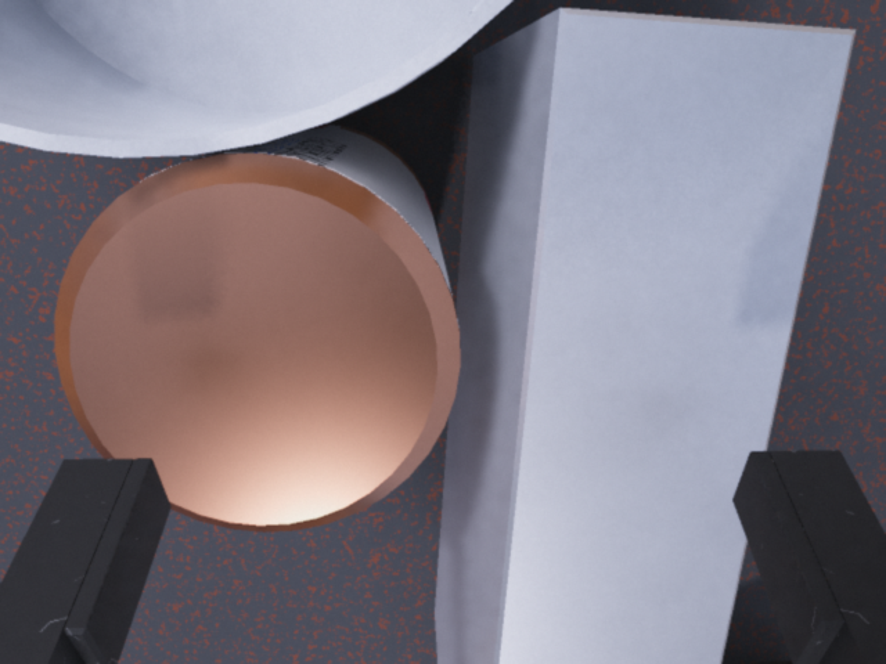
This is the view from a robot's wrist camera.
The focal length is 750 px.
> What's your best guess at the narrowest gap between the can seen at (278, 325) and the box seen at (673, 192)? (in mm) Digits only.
9
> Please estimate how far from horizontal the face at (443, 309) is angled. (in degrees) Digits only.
45
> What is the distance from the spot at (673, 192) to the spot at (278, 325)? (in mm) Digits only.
63
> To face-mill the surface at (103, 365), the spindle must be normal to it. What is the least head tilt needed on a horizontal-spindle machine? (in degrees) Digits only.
90
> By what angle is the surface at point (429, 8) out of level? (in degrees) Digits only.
0
